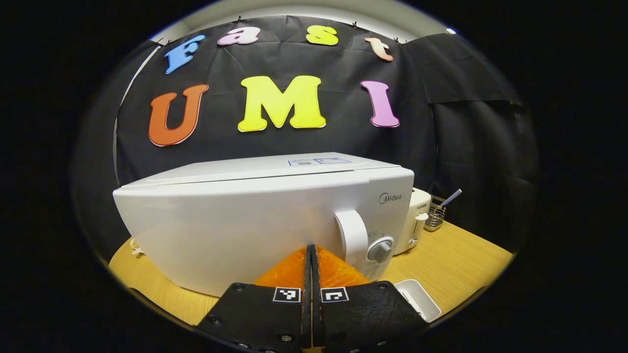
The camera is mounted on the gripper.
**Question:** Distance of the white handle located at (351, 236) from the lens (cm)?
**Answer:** 11.8 cm

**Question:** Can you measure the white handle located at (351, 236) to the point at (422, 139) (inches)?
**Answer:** 31.7 in

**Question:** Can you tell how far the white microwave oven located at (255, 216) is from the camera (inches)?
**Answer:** 4.7 in

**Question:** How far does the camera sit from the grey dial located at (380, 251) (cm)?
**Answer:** 15.7 cm

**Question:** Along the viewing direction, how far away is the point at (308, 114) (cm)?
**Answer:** 57.4 cm

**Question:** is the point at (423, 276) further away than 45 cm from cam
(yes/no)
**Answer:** No

